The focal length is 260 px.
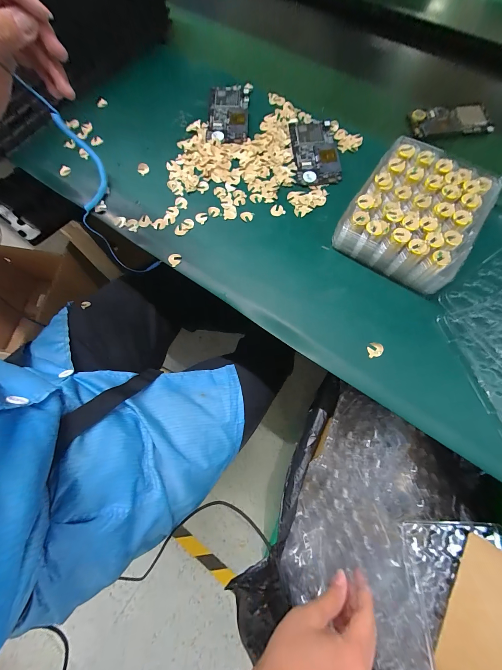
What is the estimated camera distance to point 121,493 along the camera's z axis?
0.330m

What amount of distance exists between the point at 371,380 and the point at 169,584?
3.306ft

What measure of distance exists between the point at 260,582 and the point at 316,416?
238mm

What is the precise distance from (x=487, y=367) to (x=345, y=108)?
17.84 inches

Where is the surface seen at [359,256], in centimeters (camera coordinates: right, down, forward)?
(14.1, -10.2, 33.2)

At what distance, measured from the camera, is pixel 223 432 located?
17.35 inches

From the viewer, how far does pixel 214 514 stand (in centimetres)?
90.1

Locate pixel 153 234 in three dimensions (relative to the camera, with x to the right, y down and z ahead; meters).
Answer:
(-0.136, -0.140, 0.359)

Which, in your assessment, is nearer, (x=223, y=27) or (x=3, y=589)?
(x=3, y=589)

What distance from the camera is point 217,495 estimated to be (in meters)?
0.902

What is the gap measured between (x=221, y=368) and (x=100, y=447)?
234 mm

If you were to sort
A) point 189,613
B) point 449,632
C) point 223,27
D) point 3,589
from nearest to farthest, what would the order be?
point 3,589 < point 449,632 < point 223,27 < point 189,613

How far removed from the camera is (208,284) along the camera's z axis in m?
0.334

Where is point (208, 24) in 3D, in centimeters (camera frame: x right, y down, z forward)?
(-6.3, -46.4, 38.5)

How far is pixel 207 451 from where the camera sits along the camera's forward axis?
1.383 feet

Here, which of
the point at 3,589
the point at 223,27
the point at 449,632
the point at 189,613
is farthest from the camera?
the point at 189,613

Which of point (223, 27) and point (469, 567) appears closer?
point (469, 567)

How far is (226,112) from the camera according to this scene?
1.241ft

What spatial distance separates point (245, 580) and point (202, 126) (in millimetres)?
643

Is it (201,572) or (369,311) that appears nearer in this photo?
(369,311)

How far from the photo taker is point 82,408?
34.8cm

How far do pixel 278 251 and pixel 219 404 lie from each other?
0.275 metres

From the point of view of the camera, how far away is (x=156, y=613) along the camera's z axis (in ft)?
2.651
